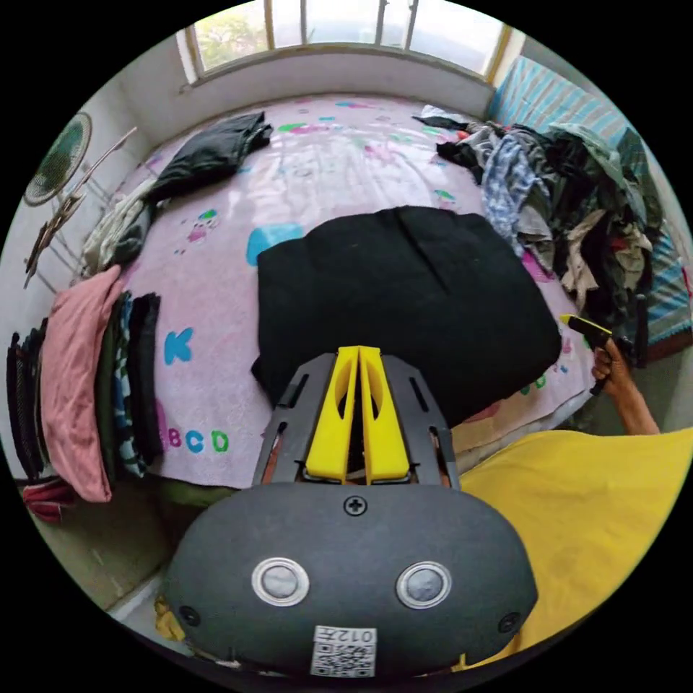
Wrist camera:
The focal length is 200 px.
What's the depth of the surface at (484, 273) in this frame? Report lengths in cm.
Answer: 31.9
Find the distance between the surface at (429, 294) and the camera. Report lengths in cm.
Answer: 30.0
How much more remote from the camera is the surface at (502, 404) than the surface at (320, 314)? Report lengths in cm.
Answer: 7.9
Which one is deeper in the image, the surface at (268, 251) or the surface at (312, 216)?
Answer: surface at (312, 216)
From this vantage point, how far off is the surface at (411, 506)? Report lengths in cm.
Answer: 4.6
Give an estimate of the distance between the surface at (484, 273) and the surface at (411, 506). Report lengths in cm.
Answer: 41.1
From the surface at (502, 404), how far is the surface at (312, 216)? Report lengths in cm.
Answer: 64.8
